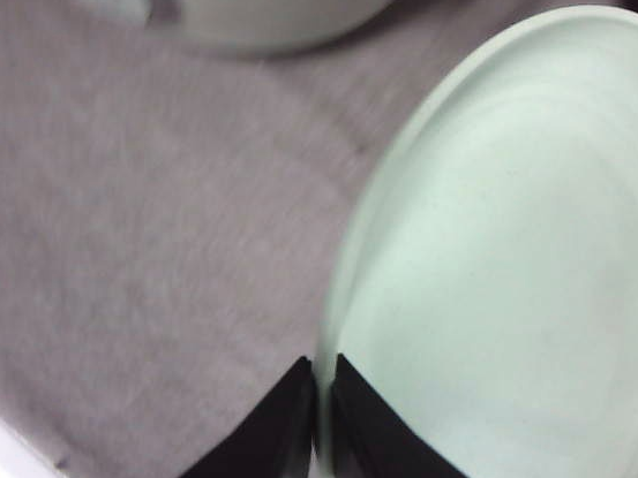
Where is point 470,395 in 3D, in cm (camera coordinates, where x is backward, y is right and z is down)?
(-15.7, 4.6, 4.7)

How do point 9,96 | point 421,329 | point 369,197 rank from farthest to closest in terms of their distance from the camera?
point 9,96
point 421,329
point 369,197

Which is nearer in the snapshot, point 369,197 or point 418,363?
point 369,197

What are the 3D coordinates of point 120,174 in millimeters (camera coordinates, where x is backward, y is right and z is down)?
(-287, -108, -35)

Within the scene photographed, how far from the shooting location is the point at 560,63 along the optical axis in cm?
14.6

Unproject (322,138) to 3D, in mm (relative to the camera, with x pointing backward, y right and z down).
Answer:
(-308, 2, -59)

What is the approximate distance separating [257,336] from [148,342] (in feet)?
0.200

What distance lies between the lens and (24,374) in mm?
280

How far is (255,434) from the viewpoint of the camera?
87mm

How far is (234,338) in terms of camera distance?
0.991ft

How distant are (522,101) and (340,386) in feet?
0.313

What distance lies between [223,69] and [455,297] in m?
0.207

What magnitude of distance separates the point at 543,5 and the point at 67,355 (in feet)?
1.172

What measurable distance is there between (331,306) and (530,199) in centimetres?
7.8

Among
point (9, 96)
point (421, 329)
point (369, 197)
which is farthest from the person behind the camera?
point (9, 96)

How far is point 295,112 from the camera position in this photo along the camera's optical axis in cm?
30.5

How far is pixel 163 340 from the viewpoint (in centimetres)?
29.4

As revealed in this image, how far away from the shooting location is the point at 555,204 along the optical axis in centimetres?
16.0

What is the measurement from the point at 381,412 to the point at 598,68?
4.70 inches

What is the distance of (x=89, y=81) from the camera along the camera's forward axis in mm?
285

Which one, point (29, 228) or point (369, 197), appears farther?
point (29, 228)

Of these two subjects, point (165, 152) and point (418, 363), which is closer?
point (418, 363)

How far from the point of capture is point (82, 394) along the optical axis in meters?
0.286
